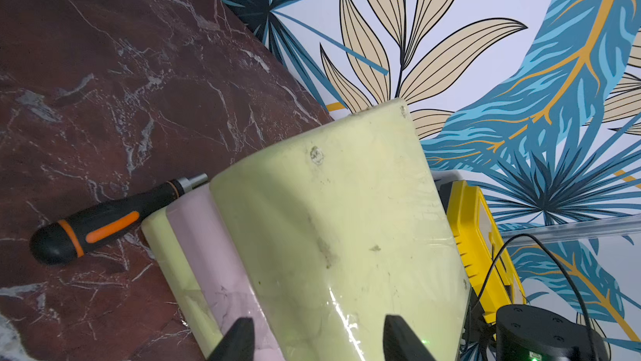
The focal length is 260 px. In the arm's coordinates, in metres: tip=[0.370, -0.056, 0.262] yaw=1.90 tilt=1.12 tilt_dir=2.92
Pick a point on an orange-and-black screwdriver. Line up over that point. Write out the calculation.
Orange-and-black screwdriver: at (69, 237)
Going straight down, the gripper lands at: (129, 310)
Gap right in the image ≈ -0.061 m
Gap up in the image ≈ 0.050 m
Image right, in the arm's axes = (cos(yaw), sin(yaw)) = (cos(1.90), sin(1.90)) = (-0.323, 0.946)
Image up, in the arm's axes = (-sin(yaw), cos(yaw)) = (-0.946, -0.323)
Move = gap right · image right + gap up · image up = -0.061 · (-0.323, 0.946) + 0.050 · (-0.946, -0.323) = (-0.028, -0.074) m
Target = tip + move = (0.370, -0.056) + (-0.028, -0.074) = (0.342, -0.130) m
Length of the move = √((-0.028)² + (-0.074)²) = 0.079 m
Lined up to begin with (within 0.02 m)? 0.079 ≥ 0.02, so no
